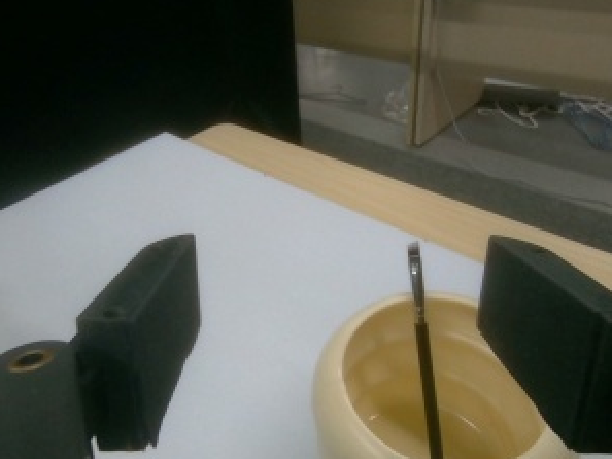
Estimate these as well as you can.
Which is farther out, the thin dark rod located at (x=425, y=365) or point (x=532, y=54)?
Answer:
point (x=532, y=54)
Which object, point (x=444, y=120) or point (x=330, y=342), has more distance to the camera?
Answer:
point (x=444, y=120)
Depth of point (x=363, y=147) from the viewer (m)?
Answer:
2.06m
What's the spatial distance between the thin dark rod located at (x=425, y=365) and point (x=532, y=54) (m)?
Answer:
1.65m
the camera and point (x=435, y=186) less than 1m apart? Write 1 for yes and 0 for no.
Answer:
0
